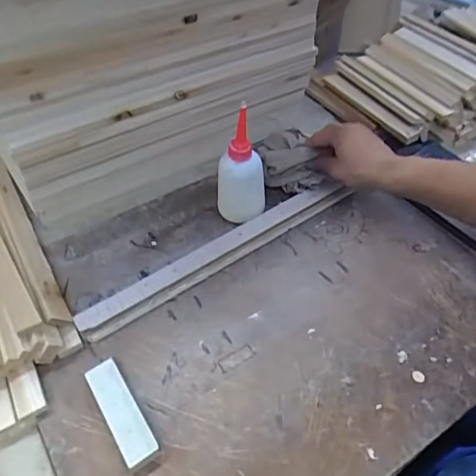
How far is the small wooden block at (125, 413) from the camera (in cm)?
47.0
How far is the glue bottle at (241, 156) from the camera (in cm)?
60.5
